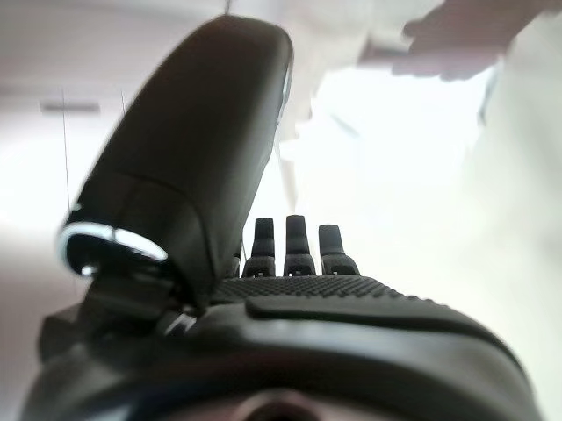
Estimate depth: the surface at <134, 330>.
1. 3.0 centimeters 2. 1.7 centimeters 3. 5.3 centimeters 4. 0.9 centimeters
3
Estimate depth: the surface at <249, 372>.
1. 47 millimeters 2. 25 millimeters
1
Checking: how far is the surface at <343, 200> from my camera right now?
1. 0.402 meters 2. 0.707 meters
1
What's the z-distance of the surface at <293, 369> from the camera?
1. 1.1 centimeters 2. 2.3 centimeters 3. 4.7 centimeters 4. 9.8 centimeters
3
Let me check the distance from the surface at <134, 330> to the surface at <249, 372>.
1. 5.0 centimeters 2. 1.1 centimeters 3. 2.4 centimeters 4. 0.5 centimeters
3
